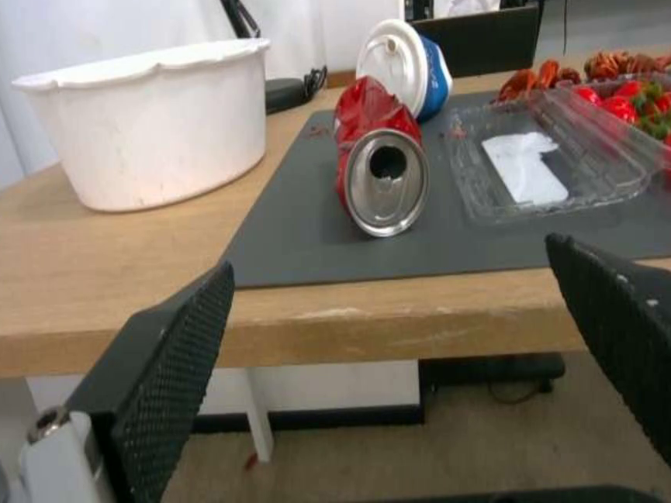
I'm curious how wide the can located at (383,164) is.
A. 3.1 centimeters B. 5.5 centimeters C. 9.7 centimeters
B. 5.5 centimeters
